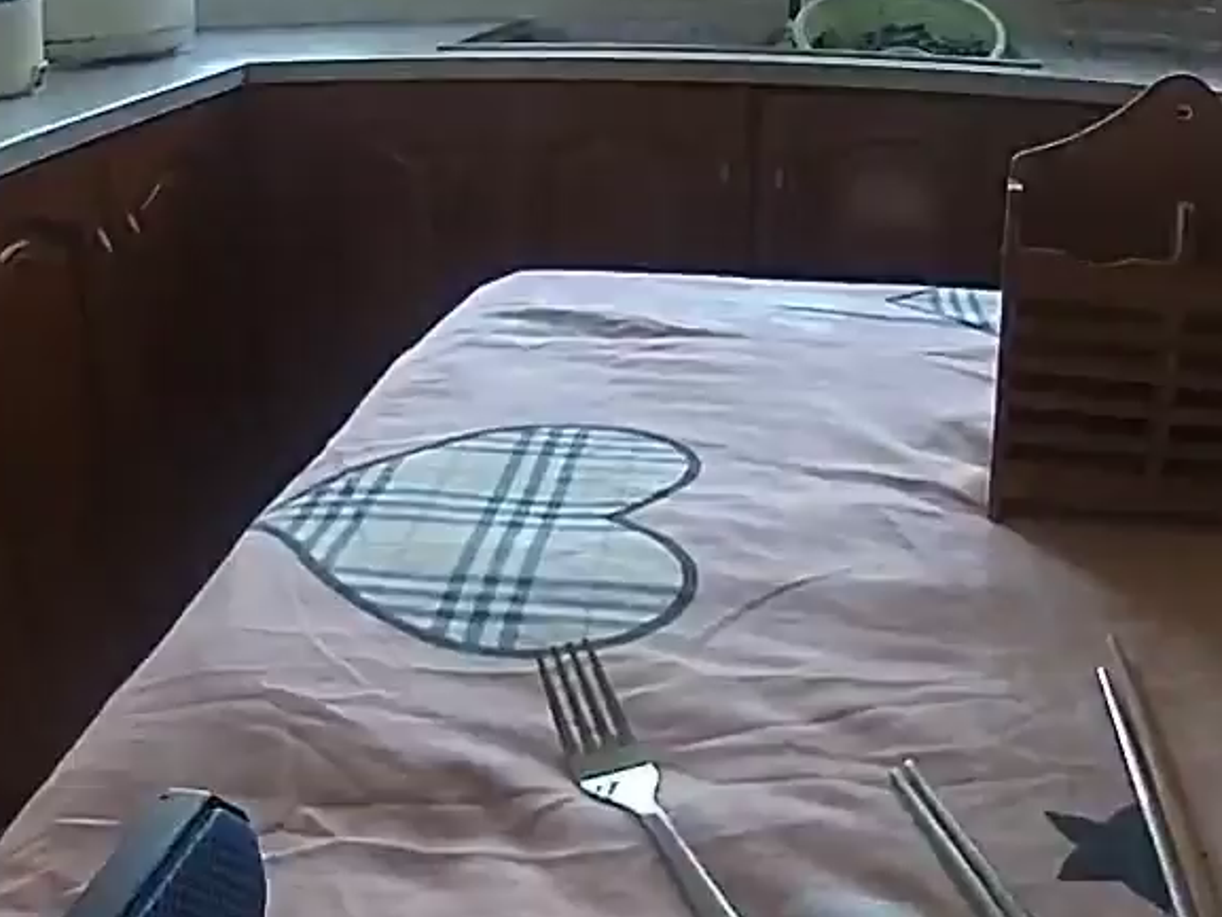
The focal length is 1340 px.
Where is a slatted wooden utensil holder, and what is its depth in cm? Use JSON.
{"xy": [1178, 267], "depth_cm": 54.8}
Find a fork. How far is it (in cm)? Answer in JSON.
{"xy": [600, 754], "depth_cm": 41.9}
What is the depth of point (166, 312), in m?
1.655
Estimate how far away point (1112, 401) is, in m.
0.575
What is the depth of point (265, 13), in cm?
240.7
